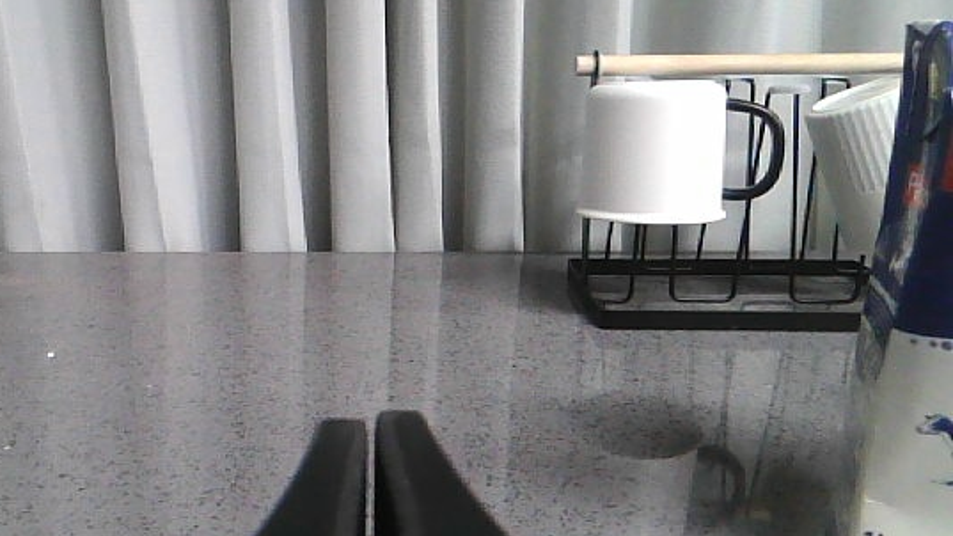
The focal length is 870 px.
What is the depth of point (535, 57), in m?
0.75
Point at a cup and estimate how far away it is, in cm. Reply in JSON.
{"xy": [655, 134], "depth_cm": 53.0}
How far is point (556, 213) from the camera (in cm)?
77.7
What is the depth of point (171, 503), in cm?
37.4
